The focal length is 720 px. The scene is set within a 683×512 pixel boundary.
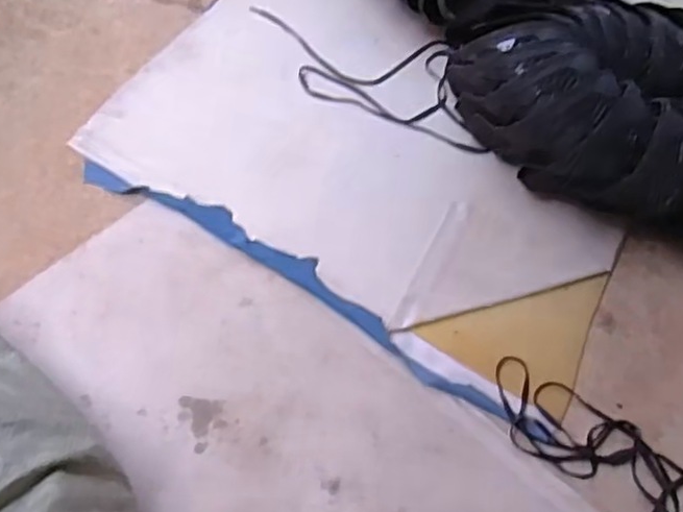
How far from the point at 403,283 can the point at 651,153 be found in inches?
13.85

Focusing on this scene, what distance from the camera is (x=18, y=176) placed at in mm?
1081

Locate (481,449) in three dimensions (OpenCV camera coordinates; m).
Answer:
(0.162, 0.221, 0.807)

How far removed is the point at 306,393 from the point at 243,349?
0.095 meters

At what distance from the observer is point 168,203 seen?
39.92 inches

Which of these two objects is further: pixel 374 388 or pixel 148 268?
pixel 148 268

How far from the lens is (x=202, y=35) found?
1.187 meters

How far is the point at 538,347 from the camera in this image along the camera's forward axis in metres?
0.879

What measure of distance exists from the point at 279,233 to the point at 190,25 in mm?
423

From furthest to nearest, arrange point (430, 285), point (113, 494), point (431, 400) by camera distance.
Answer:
point (430, 285) → point (431, 400) → point (113, 494)

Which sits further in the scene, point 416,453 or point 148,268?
point 148,268

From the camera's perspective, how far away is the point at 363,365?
2.852 feet

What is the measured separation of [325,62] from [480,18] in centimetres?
25.3

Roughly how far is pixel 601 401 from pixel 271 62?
71.3 cm

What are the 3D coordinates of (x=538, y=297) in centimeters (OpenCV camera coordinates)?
(26.4, 5.6, 92.5)

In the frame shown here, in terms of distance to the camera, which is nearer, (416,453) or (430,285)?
(416,453)

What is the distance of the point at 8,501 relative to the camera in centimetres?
68.3

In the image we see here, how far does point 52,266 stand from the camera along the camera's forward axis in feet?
3.255

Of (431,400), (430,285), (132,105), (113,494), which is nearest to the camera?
(113,494)

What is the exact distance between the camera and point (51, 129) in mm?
1119

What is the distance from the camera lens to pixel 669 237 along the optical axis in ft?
3.114

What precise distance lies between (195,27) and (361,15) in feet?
0.882

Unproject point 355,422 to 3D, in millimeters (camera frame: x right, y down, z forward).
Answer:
(20, 192, 839)
